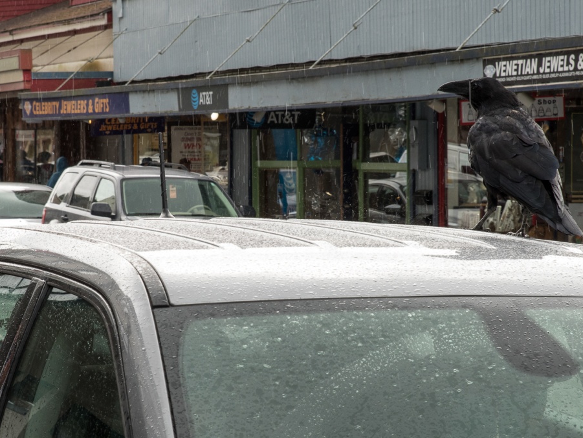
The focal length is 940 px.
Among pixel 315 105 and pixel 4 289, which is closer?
pixel 4 289

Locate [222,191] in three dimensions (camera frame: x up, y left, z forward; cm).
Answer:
(32, 82, 1115)

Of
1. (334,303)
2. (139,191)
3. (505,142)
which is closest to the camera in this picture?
(334,303)

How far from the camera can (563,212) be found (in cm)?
472

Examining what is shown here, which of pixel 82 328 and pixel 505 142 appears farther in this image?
pixel 505 142

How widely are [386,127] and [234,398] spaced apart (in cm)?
1287

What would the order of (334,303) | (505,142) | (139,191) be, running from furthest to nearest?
(139,191) > (505,142) > (334,303)

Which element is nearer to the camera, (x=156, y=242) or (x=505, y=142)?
(x=156, y=242)

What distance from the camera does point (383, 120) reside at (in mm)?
14380

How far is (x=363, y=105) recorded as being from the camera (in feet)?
48.3

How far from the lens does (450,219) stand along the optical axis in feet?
43.6

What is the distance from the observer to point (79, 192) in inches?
454

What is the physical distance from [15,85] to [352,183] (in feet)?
28.7

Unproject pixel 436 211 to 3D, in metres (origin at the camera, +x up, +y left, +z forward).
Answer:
(0.11, -2.06, 13.43)

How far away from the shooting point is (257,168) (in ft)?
56.6

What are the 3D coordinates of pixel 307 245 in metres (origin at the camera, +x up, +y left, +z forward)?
(-0.06, -0.03, 2.06)

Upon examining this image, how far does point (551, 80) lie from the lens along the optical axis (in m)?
9.42

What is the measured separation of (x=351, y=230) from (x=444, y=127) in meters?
11.0

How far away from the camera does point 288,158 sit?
1644 centimetres

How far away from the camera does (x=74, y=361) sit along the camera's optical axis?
1.96 meters

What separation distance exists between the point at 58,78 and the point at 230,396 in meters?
18.9

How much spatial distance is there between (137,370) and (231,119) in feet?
52.0

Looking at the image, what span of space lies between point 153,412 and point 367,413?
1.33 ft
